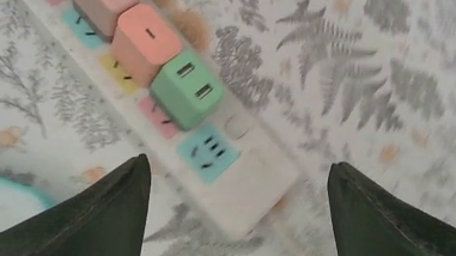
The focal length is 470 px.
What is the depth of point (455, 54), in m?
0.51
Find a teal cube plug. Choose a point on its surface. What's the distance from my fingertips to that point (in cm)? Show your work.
Where the fingertips would meet: at (238, 171), depth ≈ 14.9 cm
Teal cube plug: at (187, 89), depth ≈ 29.9 cm
Forward = object depth - fingertip depth = 29.9 - 14.9 = 15.0 cm
Right of the fingertips ≈ -3.4 cm
Down from the fingertips ≈ -3.3 cm
Total distance = sqrt(forward^2 + right^2 + down^2) = sqrt(15.0^2 + (-3.4)^2 + (-3.3)^2) = 15.7 cm
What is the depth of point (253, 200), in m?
0.34
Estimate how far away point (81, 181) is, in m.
0.33
